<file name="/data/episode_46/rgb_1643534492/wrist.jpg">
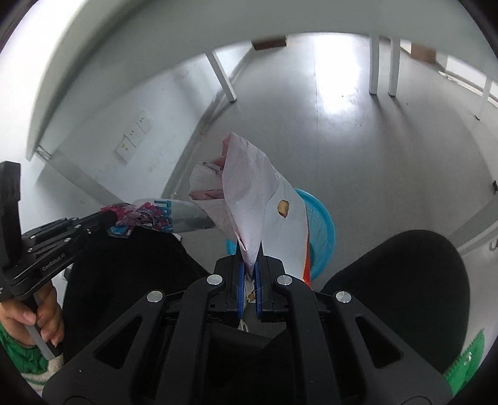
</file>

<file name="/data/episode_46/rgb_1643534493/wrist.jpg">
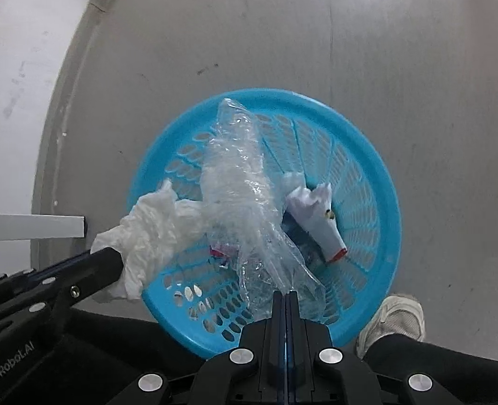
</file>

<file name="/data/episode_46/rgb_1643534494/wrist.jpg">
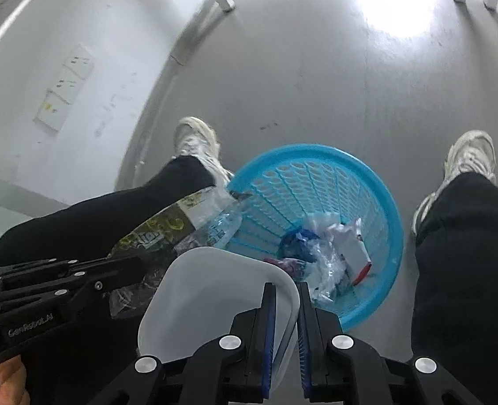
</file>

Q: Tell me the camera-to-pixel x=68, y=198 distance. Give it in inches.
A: 25.4 in
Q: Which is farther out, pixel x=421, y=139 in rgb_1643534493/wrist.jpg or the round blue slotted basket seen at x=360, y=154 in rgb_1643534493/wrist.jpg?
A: pixel x=421, y=139 in rgb_1643534493/wrist.jpg
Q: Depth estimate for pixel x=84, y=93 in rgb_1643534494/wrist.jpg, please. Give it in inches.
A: 25.3 in
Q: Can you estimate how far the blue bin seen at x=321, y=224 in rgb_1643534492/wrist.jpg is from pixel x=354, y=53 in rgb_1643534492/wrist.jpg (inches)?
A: 79.9 in
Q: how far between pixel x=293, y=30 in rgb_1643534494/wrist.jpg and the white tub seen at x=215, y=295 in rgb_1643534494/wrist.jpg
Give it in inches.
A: 39.3 in
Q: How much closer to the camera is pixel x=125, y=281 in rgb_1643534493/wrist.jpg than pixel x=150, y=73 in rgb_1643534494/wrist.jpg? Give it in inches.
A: 29.0 in
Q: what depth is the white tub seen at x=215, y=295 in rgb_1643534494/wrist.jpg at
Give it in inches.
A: 4.6 in
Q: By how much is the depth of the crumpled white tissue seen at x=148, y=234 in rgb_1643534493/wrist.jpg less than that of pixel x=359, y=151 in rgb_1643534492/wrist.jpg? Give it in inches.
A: 24.3 in
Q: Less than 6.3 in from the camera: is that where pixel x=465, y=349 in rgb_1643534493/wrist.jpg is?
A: no
